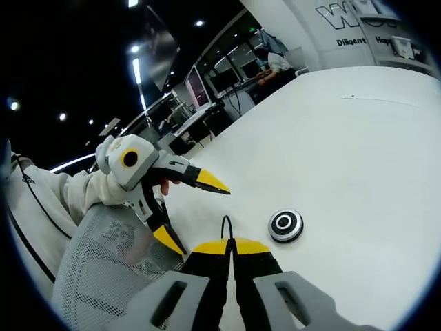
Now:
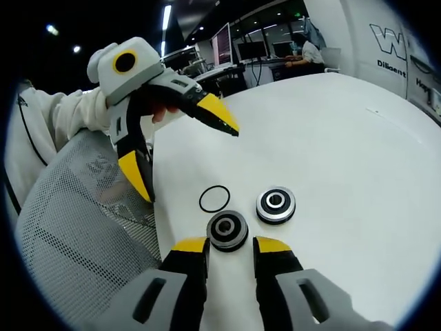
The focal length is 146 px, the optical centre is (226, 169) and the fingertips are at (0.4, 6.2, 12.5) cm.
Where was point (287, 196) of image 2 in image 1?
[293, 216]
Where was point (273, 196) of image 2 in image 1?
[281, 219]
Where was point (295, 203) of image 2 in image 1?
[301, 219]
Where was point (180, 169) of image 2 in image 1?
[194, 216]
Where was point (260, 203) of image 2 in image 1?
[271, 227]
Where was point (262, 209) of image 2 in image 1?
[274, 232]
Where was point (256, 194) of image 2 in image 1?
[267, 221]
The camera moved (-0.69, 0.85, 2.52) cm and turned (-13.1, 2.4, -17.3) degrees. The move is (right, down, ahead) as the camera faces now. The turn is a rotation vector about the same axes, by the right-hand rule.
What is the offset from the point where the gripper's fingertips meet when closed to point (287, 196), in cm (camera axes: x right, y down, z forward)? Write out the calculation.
Match in image 1: (293, 216)
Lens distortion: noticeable, but triangulation still works here
With the camera's turn undone = (293, 216) rotated by (13.1, -2.4, 17.3) degrees = (271, 196)
Shift in x = 271 - 287 = -16 px
Pixels from centre = 271 - 226 = 45 px
Depth = (focal length * move right - pixels from centre * move ahead) / shift = (146 * (-0.69) - 45 * 2.52) / (-16) = (-100.74 - 113.4) / (-16) = -214.14 / (-16) = 13.4 cm
Right of the camera: about 6.1 cm
Down from the camera: about 2.7 cm
Offset = (right, down, depth) - fingertips = (6.1, 2.7, 13.4) - (0.4, 6.2, 12.5) = (5.7, -3.5, 0.9) cm
Would the fingertips close on that exact spot? no
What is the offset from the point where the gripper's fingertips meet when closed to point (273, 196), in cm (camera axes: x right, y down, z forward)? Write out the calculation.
Match in image 1: (281, 219)
Lens distortion: too large to triangulate
Estimated depth: about 14.6 cm
Right of the camera: about 5.0 cm
Down from the camera: about 2.8 cm
Offset = (right, down, depth) - fingertips = (5.0, 2.8, 14.6) - (0.4, 6.2, 12.5) = (4.6, -3.4, 2.1) cm
Would the fingertips close on that exact spot? no
